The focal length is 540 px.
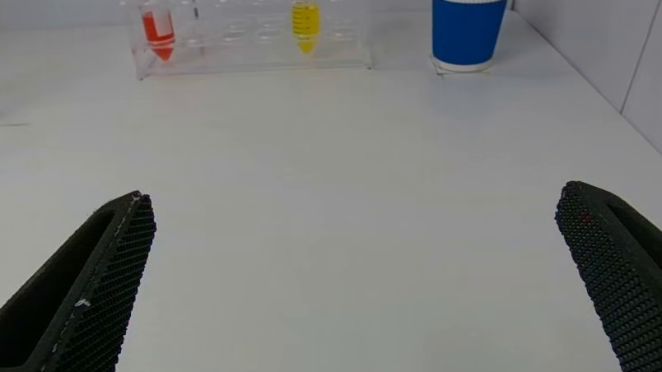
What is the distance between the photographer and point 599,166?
392mm

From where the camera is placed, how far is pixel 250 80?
1.741 ft

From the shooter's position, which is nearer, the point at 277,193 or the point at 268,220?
the point at 268,220

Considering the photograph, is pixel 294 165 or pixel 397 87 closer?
pixel 294 165

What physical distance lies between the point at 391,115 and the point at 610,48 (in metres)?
0.20

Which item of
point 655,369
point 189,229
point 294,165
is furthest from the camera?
point 294,165

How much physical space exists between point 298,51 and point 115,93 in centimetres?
18.2

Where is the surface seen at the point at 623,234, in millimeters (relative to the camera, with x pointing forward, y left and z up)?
(102, -55, -9)

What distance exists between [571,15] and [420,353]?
42.5 centimetres

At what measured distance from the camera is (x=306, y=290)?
0.965ft

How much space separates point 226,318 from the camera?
27.8 centimetres

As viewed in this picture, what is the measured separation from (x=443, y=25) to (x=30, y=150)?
37.6 centimetres

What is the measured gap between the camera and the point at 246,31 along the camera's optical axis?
0.55 m

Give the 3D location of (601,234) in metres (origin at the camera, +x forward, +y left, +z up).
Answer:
(0.106, -0.053, -0.010)

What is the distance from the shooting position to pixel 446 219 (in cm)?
34.4

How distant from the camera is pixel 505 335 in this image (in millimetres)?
265

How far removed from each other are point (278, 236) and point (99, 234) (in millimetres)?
228

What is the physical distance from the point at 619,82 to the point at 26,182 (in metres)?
0.48

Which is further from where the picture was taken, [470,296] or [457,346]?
[470,296]

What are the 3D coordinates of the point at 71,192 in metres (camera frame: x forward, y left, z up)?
(0.378, 0.186, -0.005)

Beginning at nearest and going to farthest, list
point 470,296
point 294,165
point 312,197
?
point 470,296 < point 312,197 < point 294,165

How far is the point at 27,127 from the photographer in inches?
18.15

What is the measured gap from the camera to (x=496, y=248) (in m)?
0.32
